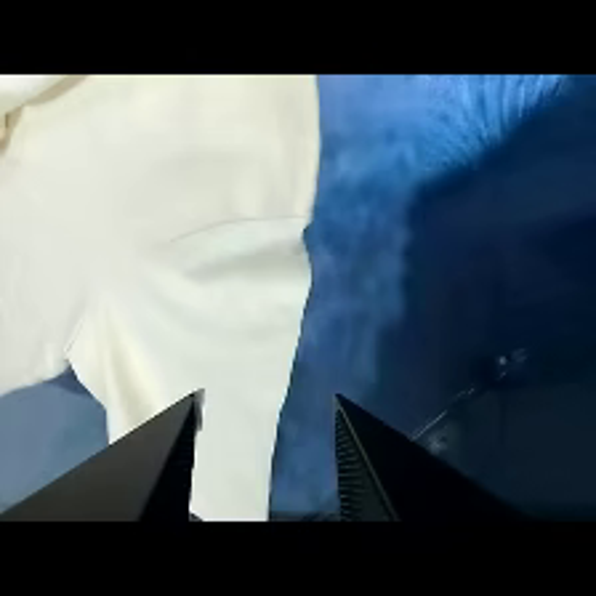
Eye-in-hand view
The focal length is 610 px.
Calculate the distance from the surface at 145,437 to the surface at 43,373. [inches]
13.5 inches
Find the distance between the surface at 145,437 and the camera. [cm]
13.5 centimeters
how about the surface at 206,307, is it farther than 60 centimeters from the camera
No
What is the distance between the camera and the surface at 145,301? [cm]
35.8 centimeters
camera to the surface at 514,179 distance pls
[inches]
8.6 inches
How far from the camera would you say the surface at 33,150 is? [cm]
38.8 centimeters
